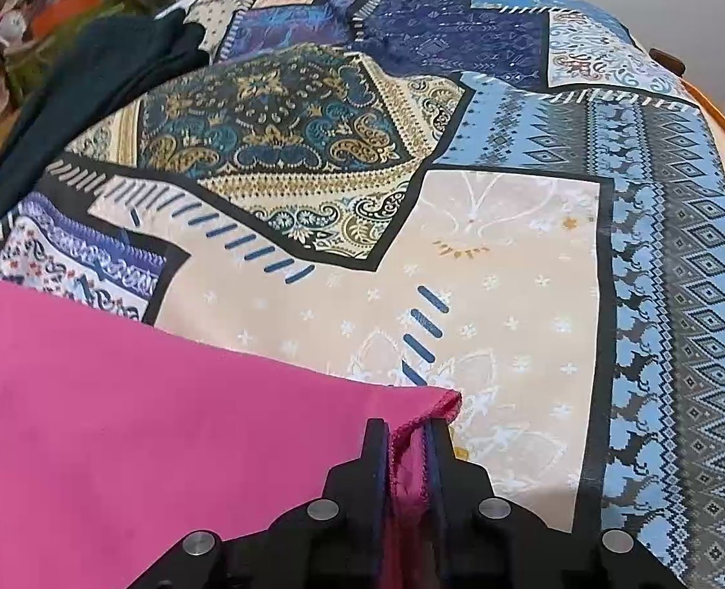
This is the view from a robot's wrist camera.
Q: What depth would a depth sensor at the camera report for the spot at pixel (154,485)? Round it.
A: approximately 0.09 meters
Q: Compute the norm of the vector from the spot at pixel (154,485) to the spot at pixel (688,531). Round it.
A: approximately 0.15 meters
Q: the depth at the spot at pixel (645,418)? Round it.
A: approximately 0.10 meters
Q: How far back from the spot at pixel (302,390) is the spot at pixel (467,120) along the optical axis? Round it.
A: approximately 0.12 meters
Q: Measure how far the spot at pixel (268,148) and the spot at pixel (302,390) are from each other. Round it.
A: approximately 0.14 meters
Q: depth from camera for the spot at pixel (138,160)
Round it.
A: approximately 0.19 meters
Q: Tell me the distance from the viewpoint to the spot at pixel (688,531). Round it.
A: approximately 0.06 meters
